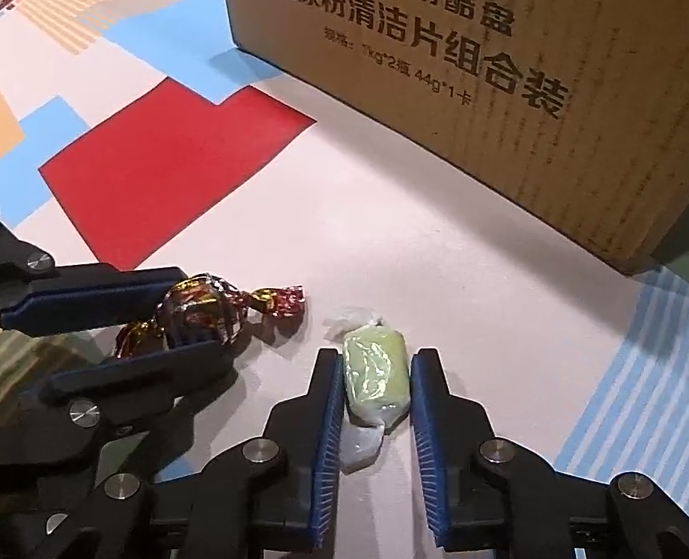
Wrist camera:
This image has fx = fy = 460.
Query: More than 0.2 metres between the camera and the green candy at (374, 376)? (Y/N)
Result: N
Query: Which is closer to where the photo was taken from, the spot at (66, 43) or the spot at (355, 452)?
Result: It looks like the spot at (355, 452) is nearer.
Query: Please tell me the depth of the spot at (559, 256) as seen from the camera.
Result: The spot at (559, 256) sits about 0.147 metres away.
Query: What depth would a depth sensor at the camera report for the spot at (291, 286)?
Result: It's 0.146 metres away.
Query: Find the distance between the spot at (182, 346) and the camera.
Result: The spot at (182, 346) sits about 0.115 metres away.
Query: Tell me the distance between the camera and the spot at (120, 214).
Result: 0.166 metres or so.
Query: how about the spot at (143, 474), is it farther than 0.2 metres from the camera
(Y/N)
Result: N
